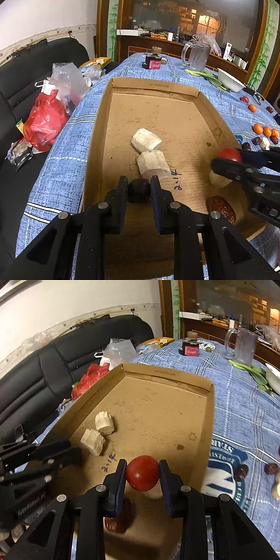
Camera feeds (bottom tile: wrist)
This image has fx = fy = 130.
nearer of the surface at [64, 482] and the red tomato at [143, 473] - the red tomato at [143, 473]
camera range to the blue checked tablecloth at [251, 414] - 19.9 cm
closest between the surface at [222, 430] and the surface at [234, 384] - the surface at [222, 430]
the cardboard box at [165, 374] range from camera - 26.3 cm
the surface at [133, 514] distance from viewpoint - 12.2 cm
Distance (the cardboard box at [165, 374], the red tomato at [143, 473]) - 21.9 cm
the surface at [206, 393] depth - 24.0 cm
